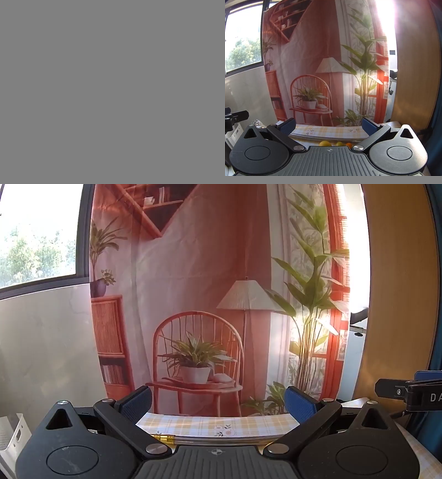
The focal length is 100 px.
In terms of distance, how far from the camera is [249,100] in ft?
3.721

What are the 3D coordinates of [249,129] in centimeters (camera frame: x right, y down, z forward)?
(-7.3, 3.2, 6.7)

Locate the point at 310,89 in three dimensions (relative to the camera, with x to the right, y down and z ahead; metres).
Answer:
(-0.173, -0.049, 0.928)

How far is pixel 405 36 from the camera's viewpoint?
41.2 cm

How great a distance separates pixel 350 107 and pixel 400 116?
452 mm

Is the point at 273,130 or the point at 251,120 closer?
the point at 273,130

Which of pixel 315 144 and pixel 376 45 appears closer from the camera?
pixel 315 144

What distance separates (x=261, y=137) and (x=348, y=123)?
964 millimetres

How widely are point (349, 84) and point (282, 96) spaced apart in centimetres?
71.5

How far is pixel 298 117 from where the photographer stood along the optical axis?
1087mm

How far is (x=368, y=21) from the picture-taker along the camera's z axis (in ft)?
1.966

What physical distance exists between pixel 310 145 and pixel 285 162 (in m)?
0.534

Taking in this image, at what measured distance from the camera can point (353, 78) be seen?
0.800 meters

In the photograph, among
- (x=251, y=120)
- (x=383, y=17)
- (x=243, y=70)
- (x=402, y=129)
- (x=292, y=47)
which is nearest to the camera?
(x=402, y=129)

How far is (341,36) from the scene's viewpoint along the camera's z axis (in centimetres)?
70.2

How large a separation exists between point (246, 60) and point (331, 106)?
152.1cm

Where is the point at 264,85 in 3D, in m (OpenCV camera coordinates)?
(-0.914, -0.137, 1.237)

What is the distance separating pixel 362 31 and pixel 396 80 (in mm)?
449

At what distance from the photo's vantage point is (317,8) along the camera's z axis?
2.099 feet

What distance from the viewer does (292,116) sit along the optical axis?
110.1 cm

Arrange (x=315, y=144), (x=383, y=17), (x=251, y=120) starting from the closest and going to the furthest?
(x=315, y=144)
(x=383, y=17)
(x=251, y=120)

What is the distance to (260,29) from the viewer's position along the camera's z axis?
1.109 m

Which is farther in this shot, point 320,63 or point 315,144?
point 320,63
